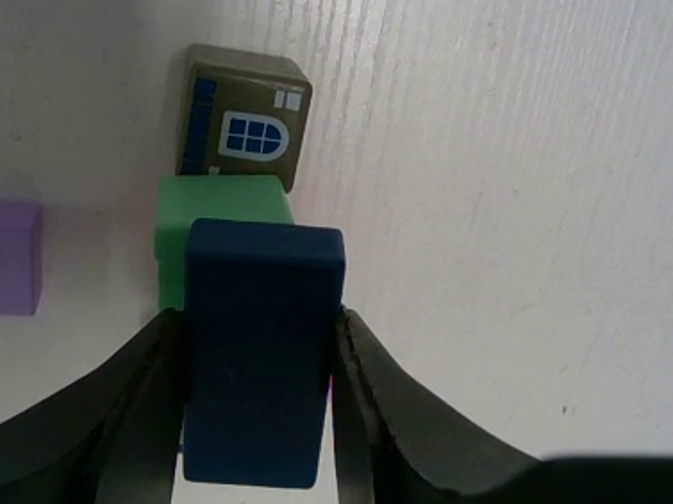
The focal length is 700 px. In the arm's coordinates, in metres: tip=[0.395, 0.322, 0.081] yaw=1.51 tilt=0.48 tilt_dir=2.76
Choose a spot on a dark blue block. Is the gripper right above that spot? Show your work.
Dark blue block: pixel (257, 361)
Where the gripper would land: (260, 322)
Error right in the picture ≈ -0.002 m
Error up in the picture ≈ -0.003 m
Picture right, in the arm's axes = (cos(yaw), sin(yaw)) = (cos(1.51), sin(1.51)) = (0.061, 0.998)
Picture up, in the arm's axes = (-sin(yaw), cos(yaw)) = (-0.998, 0.061)
Move = error right × picture right + error up × picture up = -0.002 × (0.061, 0.998) + (-0.003) × (-0.998, 0.061) = (0.003, -0.002) m
New position = tip + move = (0.395, 0.322) + (0.003, -0.002) = (0.398, 0.320) m
Length of the move = √(0.003² + (-0.002)²) = 0.004 m
Lined up (within 0.02 m)? 0.004 < 0.02, so yes
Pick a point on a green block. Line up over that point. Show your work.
Green block: pixel (211, 199)
Where the gripper would land: (260, 322)
Error right in the picture ≈ -0.008 m
Error up in the picture ≈ 0.020 m
Picture right, in the arm's axes = (cos(yaw), sin(yaw)) = (cos(1.51), sin(1.51)) = (0.061, 0.998)
Picture up, in the arm's axes = (-sin(yaw), cos(yaw)) = (-0.998, 0.061)
Move = error right × picture right + error up × picture up = -0.008 × (0.061, 0.998) + 0.020 × (-0.998, 0.061) = (-0.020, -0.007) m
New position = tip + move = (0.395, 0.322) + (-0.020, -0.007) = (0.375, 0.315) m
Length of the move = √((-0.020)² + (-0.007)²) = 0.021 m
Lined up before the move (within 0.02 m)? 0.021 ≥ 0.02, so no
